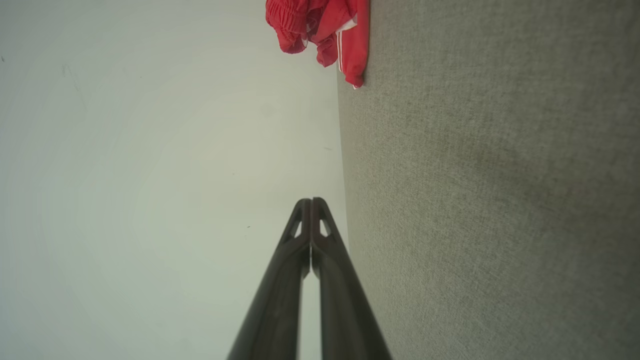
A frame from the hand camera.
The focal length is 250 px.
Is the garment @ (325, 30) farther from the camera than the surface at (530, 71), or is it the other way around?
the garment @ (325, 30)

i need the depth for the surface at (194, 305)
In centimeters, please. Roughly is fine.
74 centimeters

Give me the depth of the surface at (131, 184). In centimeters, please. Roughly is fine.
54 centimeters

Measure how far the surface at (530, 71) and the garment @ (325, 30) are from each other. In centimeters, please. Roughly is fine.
17 centimeters

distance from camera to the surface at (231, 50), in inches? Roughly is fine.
18 inches

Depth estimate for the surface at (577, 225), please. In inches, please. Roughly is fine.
3 inches

